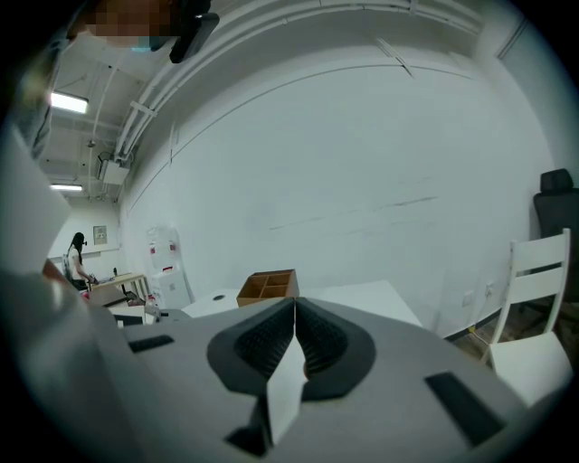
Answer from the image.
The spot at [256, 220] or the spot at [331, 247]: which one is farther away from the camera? the spot at [256, 220]
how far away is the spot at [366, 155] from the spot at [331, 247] 549 mm
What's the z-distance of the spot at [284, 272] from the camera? 532 mm
